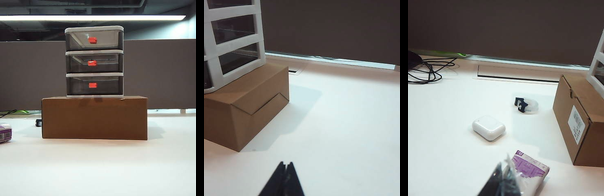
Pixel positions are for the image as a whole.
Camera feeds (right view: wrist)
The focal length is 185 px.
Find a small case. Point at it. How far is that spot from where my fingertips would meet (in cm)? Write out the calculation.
Where the fingertips would meet: at (504, 172), depth ~ 9.5 cm
Small case: at (489, 127), depth ~ 32.3 cm
Forward = object depth - fingertip depth = 32.3 - 9.5 = 22.8 cm
Right of the fingertips ~ -4.8 cm
Down from the fingertips ~ 1.3 cm
Distance = sqrt(forward**2 + right**2 + down**2) = sqrt(22.8**2 + (-4.8)**2 + 1.3**2) = 23.3 cm
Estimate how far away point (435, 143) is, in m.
0.301
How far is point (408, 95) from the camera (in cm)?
40.9
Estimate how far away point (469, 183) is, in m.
0.249
